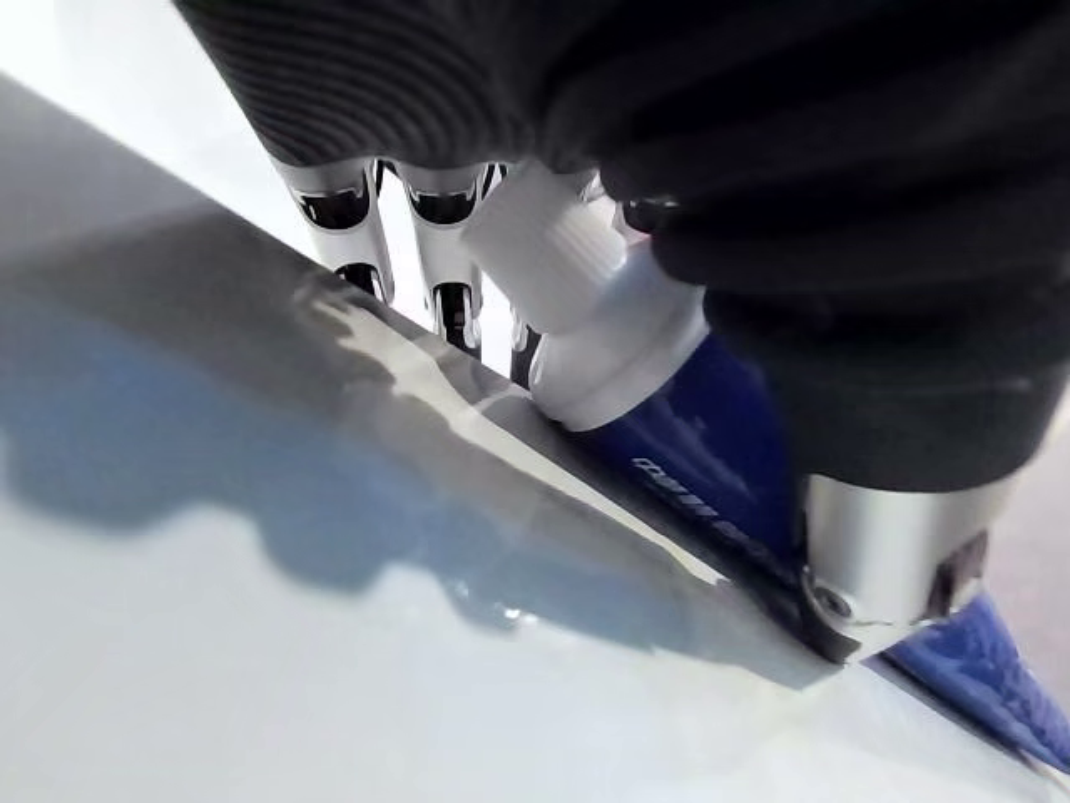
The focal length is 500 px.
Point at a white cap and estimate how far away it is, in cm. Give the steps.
Pixel: (552, 255)
Edge pixels: (503, 291), (586, 206)
Size in pixels = sqrt((586 - 503)^2 + (291 - 206)^2) = 119 px
Physical size ≈ 2.3 cm
Distance from the camera = focal length * physical size / size in pixels = 500 * 2.3 / 119 = 9.7 cm
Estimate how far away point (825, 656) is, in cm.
10.0
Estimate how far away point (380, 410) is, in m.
0.068
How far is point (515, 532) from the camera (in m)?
0.088
